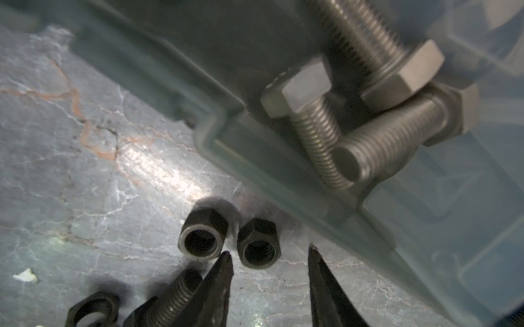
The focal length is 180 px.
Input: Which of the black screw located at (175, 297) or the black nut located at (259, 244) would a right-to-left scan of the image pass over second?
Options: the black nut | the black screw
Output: the black screw
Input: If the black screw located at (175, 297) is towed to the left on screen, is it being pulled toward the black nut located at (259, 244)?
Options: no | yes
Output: no
